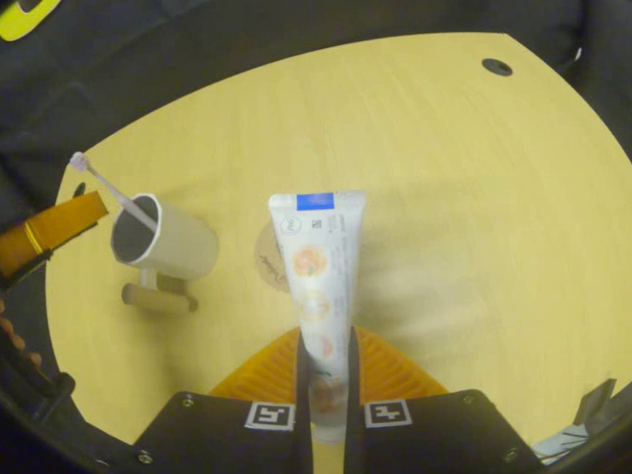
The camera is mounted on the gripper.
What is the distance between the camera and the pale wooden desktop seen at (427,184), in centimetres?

Approximately 26.8 cm.

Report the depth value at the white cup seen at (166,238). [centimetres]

The camera is 21.1 cm from the white cup seen at (166,238).

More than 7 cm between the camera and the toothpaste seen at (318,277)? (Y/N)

Y

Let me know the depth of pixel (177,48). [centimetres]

Maybe 36.6 cm.

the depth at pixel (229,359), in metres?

I'd say 0.246 m.

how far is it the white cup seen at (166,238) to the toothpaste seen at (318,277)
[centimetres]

Somewhere around 16.1 cm.

